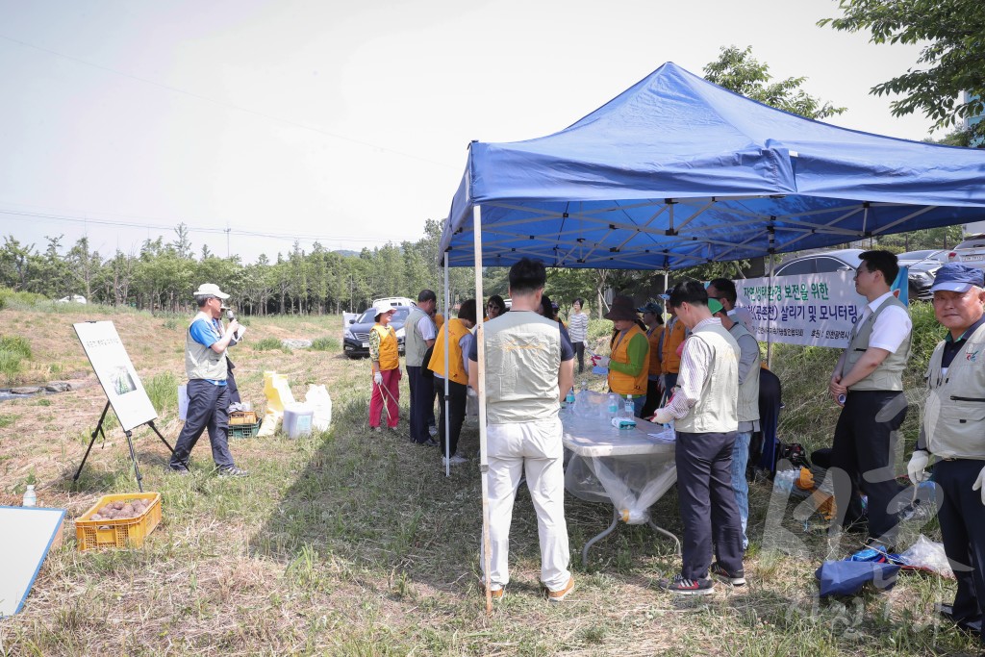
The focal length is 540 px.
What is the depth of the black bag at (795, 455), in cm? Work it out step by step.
Opposite edges: (774, 462), (810, 462)
Real size ≈ 30.5 cm
Apparent size = 810 − 774 = 36 px
Depth = focal length × real size ÷ apparent size = 540 × 30.5 ÷ 36 = 457.5 cm
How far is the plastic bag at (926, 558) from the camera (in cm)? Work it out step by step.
Opposite edges: (900, 556), (951, 568)
Real size ≈ 28.9 cm
Apparent size = √((951 − 900)² + (568 − 556)²) = 52 px
Depth = focal length × real size ÷ apparent size = 540 × 28.9 ÷ 52 = 300.1 cm
